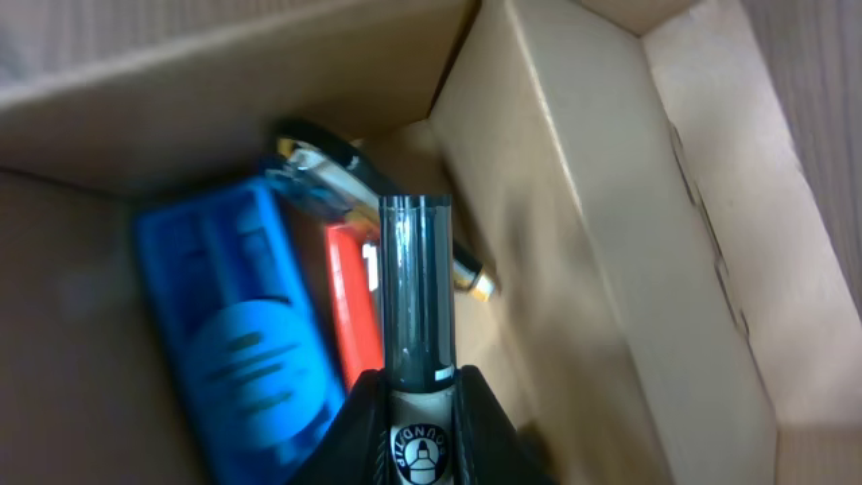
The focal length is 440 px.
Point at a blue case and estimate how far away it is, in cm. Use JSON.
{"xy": [261, 391], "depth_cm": 16.0}
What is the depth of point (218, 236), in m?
0.169
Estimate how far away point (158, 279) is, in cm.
16.3
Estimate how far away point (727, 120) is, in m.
0.192
